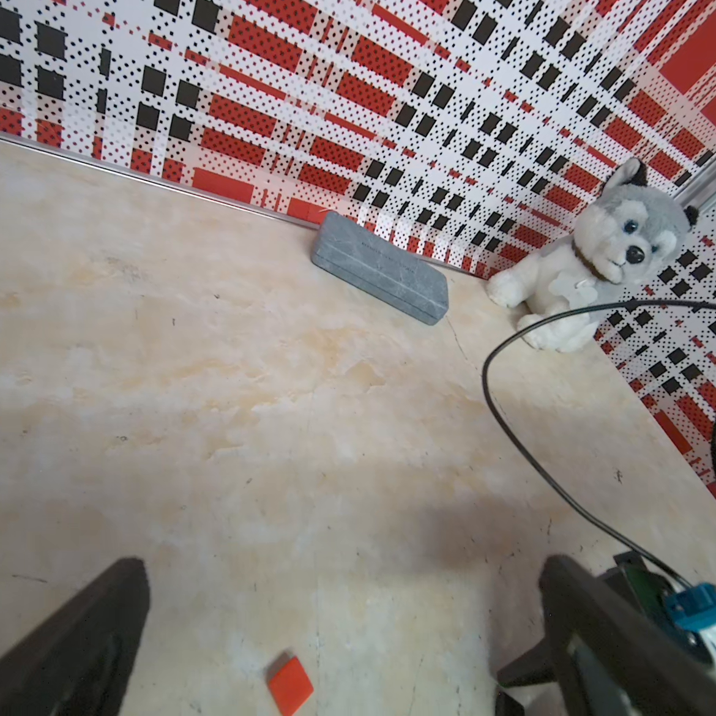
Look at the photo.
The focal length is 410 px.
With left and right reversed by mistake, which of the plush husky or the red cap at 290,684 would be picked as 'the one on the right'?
the red cap

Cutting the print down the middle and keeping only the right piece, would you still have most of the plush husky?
yes

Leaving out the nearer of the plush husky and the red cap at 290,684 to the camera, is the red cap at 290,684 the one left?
no

